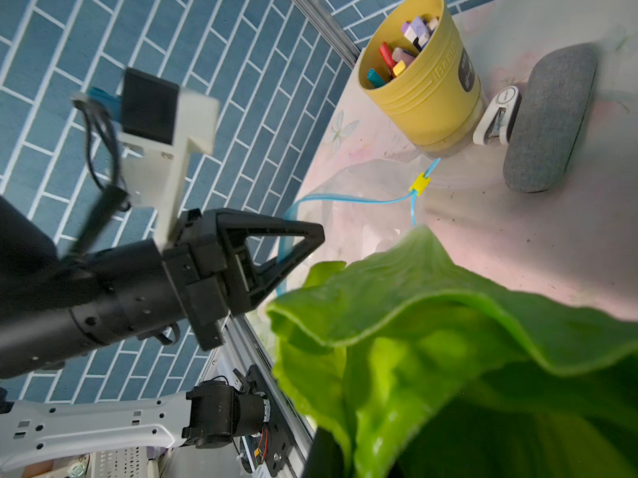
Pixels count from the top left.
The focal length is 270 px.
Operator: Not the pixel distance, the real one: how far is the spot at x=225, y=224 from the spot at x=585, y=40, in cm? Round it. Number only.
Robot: 45
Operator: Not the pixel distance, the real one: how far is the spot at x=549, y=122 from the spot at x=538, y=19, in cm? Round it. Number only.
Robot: 19
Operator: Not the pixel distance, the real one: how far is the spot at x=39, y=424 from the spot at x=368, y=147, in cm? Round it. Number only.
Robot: 60
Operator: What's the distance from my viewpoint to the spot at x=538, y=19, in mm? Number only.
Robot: 352
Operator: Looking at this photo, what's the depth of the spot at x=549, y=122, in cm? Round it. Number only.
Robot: 27
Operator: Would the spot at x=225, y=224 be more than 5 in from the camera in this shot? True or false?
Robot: True
